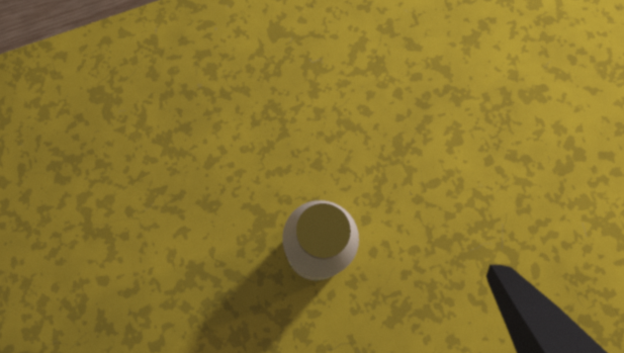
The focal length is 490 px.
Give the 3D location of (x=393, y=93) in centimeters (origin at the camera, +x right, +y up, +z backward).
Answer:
(7.1, 7.3, -43.3)

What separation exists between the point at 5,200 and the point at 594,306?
48.4 centimetres

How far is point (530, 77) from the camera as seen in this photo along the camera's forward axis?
43.9 cm

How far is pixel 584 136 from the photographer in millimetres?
428

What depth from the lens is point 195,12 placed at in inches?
17.61

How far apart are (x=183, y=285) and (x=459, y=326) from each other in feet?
0.714

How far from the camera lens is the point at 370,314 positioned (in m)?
0.390

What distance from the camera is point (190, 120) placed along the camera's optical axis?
42.3 cm

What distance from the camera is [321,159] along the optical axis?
418 millimetres

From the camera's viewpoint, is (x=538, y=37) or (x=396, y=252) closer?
(x=396, y=252)

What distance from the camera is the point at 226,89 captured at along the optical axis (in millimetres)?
430

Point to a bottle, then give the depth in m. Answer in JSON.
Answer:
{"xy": [320, 240], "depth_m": 0.271}

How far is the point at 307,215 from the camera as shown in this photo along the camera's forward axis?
0.274 m

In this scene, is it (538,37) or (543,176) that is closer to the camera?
(543,176)

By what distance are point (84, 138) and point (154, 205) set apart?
0.090 meters

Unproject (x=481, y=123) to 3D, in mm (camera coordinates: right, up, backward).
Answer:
(143, 45, -428)

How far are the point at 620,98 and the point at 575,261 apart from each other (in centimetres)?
14.7
